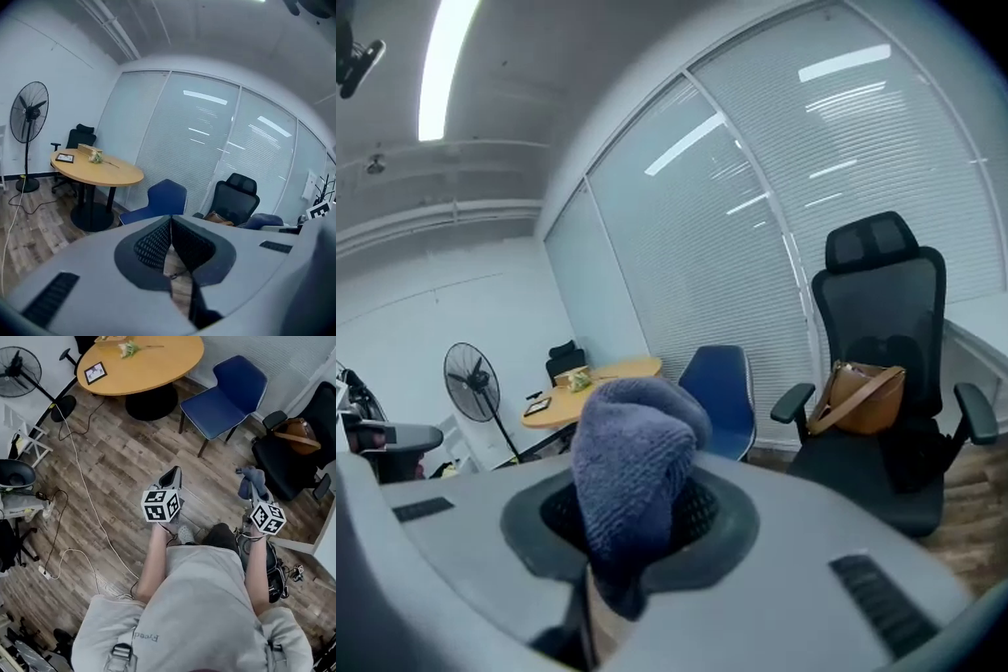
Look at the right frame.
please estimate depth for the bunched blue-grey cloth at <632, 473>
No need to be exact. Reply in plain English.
The distance between the lens and the bunched blue-grey cloth at <632, 473> is 0.06m.

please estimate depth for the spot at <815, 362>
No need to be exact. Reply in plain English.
The distance between the lens and the spot at <815, 362> is 0.90m.

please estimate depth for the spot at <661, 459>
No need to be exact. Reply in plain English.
The distance between the lens and the spot at <661, 459> is 0.06m.

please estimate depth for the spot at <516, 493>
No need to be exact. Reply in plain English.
The distance between the lens and the spot at <516, 493> is 0.04m.

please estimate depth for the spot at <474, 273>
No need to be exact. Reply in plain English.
The distance between the lens and the spot at <474, 273> is 1.48m.

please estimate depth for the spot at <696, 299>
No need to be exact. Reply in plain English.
The distance between the lens and the spot at <696, 299> is 1.19m.

